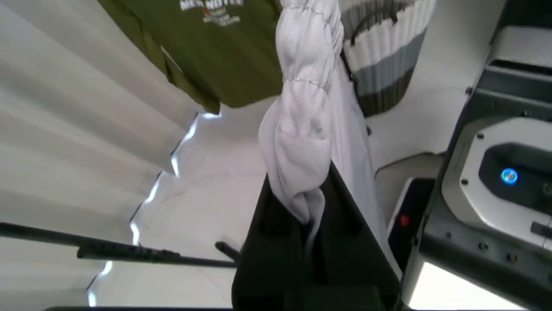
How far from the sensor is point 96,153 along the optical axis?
123.1cm

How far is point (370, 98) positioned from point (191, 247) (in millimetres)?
1045

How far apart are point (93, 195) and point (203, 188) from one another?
0.501 meters

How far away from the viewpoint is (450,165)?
33.6cm

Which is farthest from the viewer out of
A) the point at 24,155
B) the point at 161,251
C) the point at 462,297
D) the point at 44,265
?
the point at 44,265

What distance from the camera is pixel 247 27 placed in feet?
2.170

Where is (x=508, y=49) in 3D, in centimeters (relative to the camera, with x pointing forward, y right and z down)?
(33.5, 28.4, -13.1)

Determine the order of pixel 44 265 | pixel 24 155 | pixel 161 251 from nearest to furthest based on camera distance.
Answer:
pixel 161 251
pixel 24 155
pixel 44 265

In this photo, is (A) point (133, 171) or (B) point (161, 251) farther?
(A) point (133, 171)

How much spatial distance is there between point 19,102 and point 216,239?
2.960 ft

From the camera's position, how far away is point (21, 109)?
3.141 ft

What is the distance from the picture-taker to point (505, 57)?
0.333m

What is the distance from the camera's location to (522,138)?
0.313 m

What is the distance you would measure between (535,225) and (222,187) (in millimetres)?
1234

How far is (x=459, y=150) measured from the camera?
13.22 inches

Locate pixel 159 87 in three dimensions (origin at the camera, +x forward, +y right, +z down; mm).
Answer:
(1350, -559, -339)

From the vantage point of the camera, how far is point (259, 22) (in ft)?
2.145

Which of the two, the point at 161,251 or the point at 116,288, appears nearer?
the point at 161,251

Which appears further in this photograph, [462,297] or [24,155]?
[24,155]

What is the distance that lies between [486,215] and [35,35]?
127.3 cm

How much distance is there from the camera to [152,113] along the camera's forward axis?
1.374 m

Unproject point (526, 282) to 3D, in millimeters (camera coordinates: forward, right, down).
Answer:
(282, 256, 126)

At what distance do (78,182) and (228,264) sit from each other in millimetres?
783
